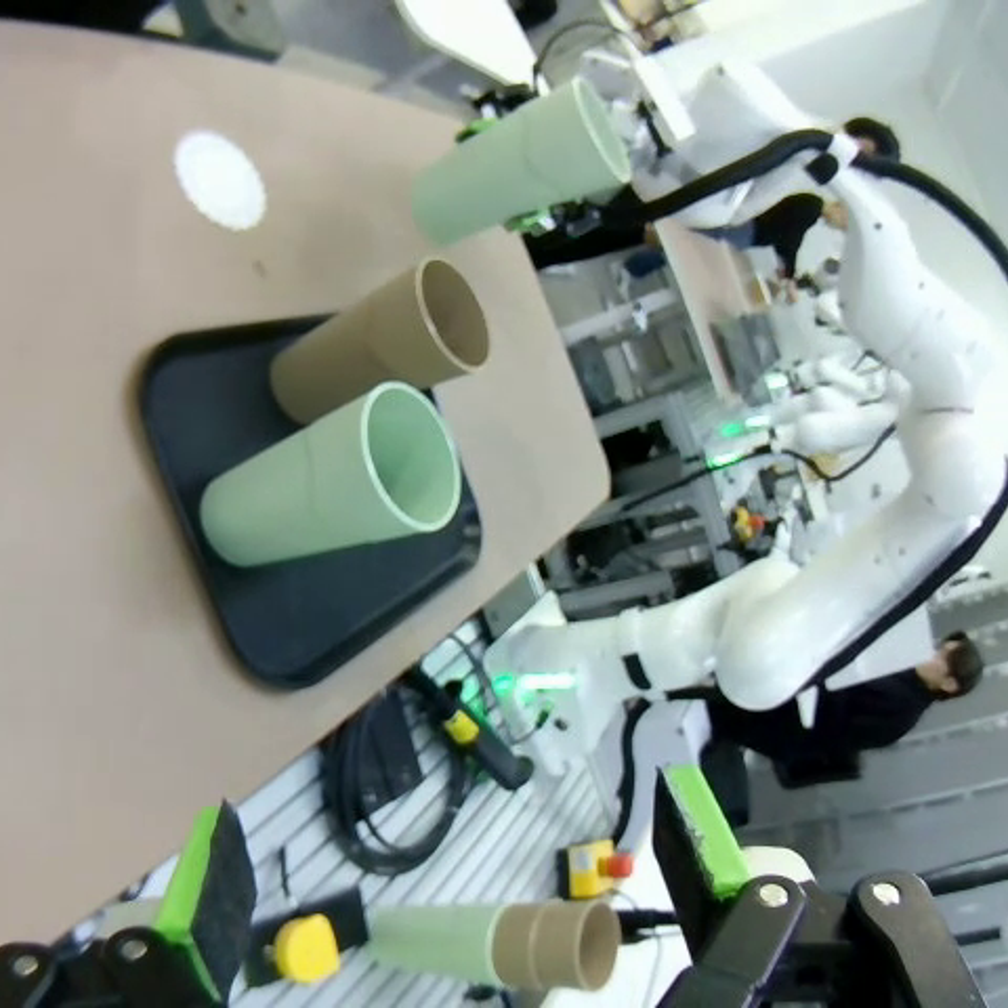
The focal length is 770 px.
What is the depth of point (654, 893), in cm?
105.2
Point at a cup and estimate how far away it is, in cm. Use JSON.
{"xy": [418, 334], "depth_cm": 49.7}
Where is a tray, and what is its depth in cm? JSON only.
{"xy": [297, 618], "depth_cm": 54.8}
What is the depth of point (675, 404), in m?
2.07
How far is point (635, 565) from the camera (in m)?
2.64
